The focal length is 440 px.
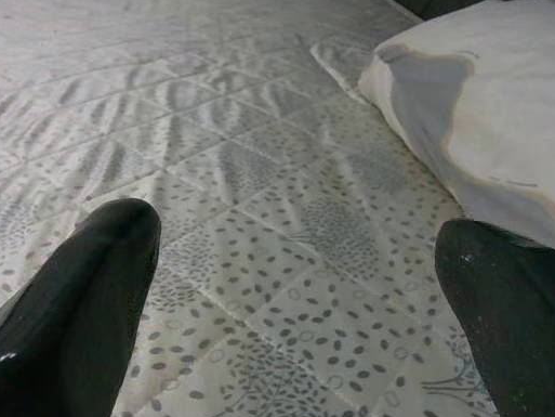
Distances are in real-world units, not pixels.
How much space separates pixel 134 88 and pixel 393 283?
0.464 metres

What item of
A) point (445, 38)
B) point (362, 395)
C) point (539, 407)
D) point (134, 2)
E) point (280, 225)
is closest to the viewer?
point (539, 407)

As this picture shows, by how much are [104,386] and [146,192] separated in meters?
0.370

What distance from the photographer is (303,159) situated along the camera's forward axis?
0.508 metres

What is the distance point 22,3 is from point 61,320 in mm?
1124

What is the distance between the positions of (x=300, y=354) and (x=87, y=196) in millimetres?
254

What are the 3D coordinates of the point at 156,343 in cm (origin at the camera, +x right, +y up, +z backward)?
(-8.1, -9.0, -29.4)

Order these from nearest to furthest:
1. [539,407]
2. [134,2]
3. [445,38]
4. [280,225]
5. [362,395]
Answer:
[539,407] < [362,395] < [280,225] < [445,38] < [134,2]

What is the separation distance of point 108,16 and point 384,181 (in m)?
0.732

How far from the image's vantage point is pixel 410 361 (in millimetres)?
304

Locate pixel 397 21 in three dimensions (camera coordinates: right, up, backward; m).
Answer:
(0.288, 0.449, -1.050)

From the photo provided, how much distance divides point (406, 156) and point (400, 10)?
764 mm

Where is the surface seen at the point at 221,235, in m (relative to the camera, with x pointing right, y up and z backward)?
(-0.049, -0.024, -0.388)

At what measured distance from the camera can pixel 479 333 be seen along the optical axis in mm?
85

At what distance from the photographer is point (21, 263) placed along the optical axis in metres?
0.340

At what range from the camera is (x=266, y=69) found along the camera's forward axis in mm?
735

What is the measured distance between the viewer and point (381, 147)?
0.554 m

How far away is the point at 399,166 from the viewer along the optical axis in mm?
522

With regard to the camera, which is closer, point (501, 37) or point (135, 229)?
point (135, 229)

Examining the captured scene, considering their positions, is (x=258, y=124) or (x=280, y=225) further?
(x=258, y=124)

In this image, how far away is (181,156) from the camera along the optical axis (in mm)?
489

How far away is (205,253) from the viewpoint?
0.367m

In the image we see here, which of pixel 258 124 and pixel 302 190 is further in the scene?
pixel 258 124
